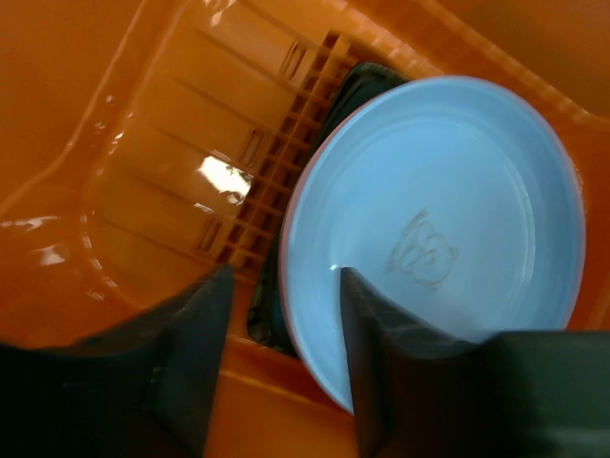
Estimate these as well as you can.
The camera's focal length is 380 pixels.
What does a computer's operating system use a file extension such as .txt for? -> It helps the system tell what type of file it is and which program should open it.
Say how far the blue plate at (448, 229) is from point (134, 239). -> Around 7.7 inches.
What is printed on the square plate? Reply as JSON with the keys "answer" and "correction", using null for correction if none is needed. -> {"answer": "a faint animal face", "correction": "the plate is round, not square"}
Determine whether point (61, 141) is positioned at a distance of less than 3.6 inches from the camera. -> No.
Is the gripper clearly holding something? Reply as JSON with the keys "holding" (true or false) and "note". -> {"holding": false, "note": "The fingers are apart, and nothing is clearly gripped between them."}
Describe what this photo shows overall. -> A light blue round plate with a faint animal face design lies in a glossy orange plastic container, on top of something dark. Part of the container has slots and ridges in it. Two dark, blurry gripper fingers reach in from the bottom of the view.
So how far away from us is point (285, 366) in this picture? -> Around 9.7 inches.
In this picture, how far from the camera is the blue plate at (448, 229)? -> Around 9.1 inches.
